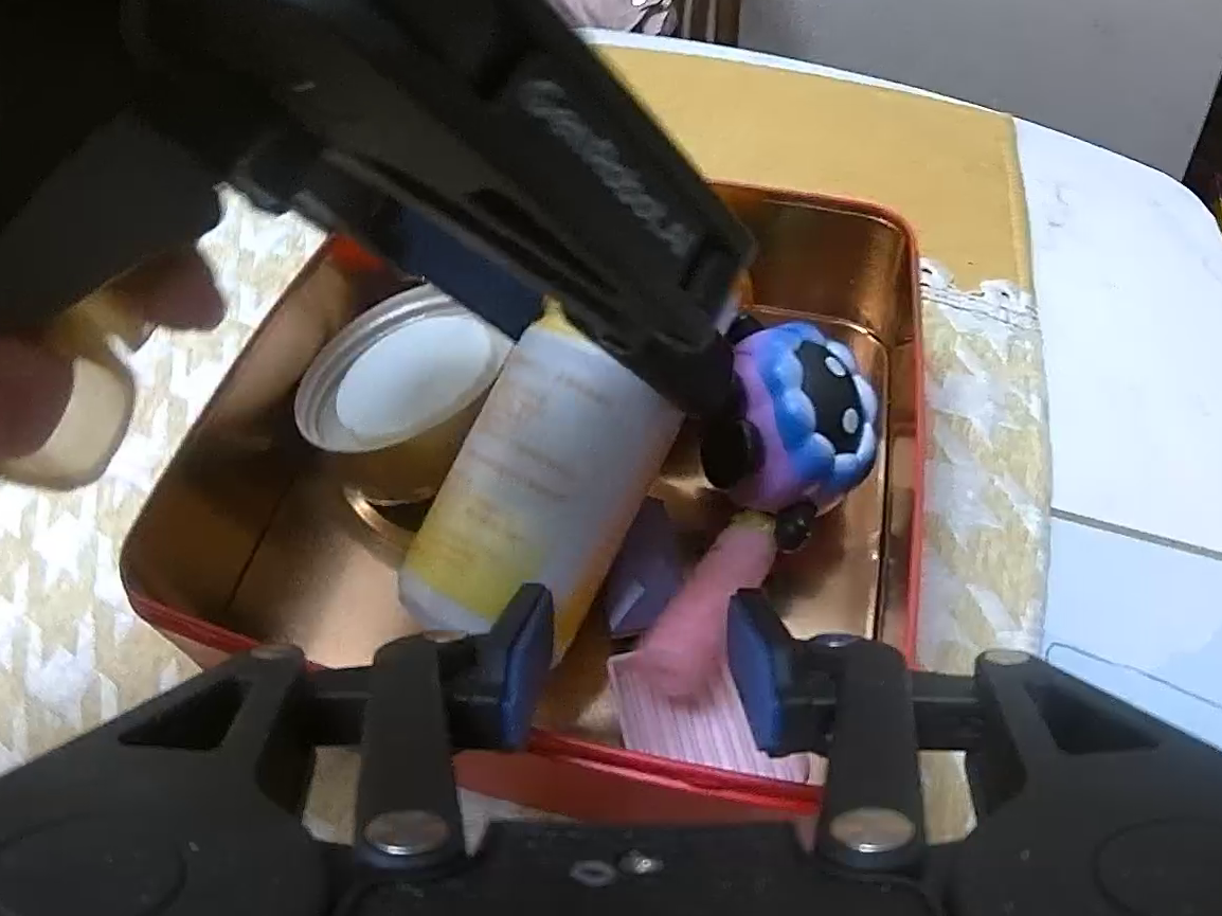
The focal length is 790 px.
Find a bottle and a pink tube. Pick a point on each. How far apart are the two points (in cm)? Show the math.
Bottle: at (562, 455), depth: about 17.2 cm
Pink tube: at (680, 651), depth: about 18.9 cm
Offset across the image: about 5.6 cm
Depth offset = 18.9 - 17.2 = 1.7 cm
Straight-line distance = sqrt(offset across the image^2 + depth offset^2) = sqrt(5.6^2 + 1.7^2) = 5.9 cm
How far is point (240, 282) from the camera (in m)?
0.319
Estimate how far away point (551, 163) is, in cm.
8.1
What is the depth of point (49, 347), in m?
0.091
